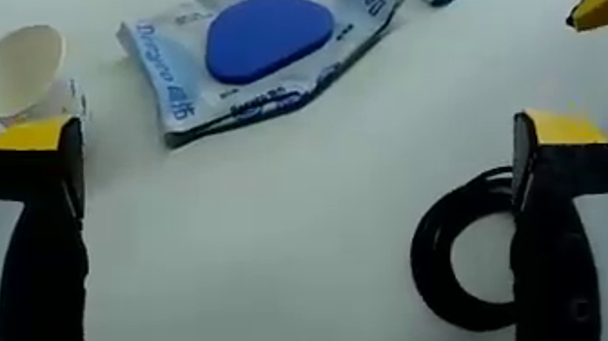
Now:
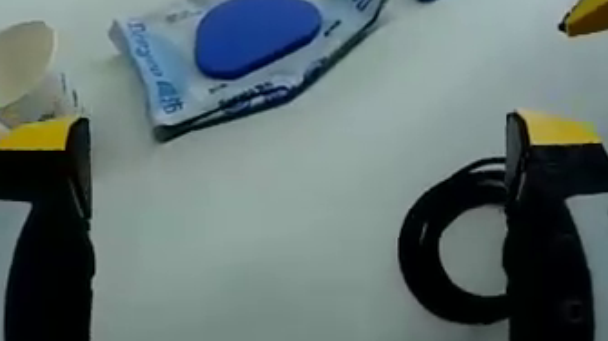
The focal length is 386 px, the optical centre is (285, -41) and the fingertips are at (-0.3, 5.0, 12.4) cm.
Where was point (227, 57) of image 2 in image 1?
[239, 61]
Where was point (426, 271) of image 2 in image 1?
[437, 278]
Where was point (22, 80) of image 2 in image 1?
[31, 88]
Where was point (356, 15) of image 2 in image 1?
[369, 19]
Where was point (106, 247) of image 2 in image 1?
[108, 254]
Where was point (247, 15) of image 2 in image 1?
[258, 18]
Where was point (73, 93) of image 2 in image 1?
[82, 98]
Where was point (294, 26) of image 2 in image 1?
[307, 29]
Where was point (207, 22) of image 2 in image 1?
[218, 25]
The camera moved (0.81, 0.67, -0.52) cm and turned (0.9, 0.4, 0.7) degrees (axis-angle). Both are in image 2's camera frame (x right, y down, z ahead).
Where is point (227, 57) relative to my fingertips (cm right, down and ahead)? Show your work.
Match in image 1: (239, 61)
Lens distortion: small
Without the rotation = (239, 61) rotated by (-0.9, -0.4, -0.7) degrees = (237, 68)
Parallax in y = 68 - 57 = 11 px
Pixels from centre = 68 - (-41) = 109 px
Depth = (focal length × move down - pixels from centre × move ahead) / parallax = (386 × 0.67 - 109 × (-0.52)) / 11 = (258.62 - (-56.68)) / 11 = 315.3 / 11 = 28.7 cm
Right of the camera ≈ -4.4 cm
Down from the camera ≈ 7.5 cm
Offset = (right, down, depth) - fingertips = (-4.4, 7.5, 28.7) - (-0.3, 5.0, 12.4) = (-4.1, 2.5, 16.3) cm
Would the fingertips close on that exact spot? no
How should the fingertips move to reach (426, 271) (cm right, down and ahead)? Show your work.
Match in image 1: (437, 278)
Lens distortion: too large to triangulate
Depth by eye ≈ 15.3 cm
Right of the camera ≈ 8.0 cm
Down from the camera ≈ 17.7 cm
Offset = (right, down, depth) - fingertips = (8.0, 17.7, 15.3) - (-0.3, 5.0, 12.4) = (8.3, 12.7, 2.9) cm
Would the fingertips close on that exact spot? no
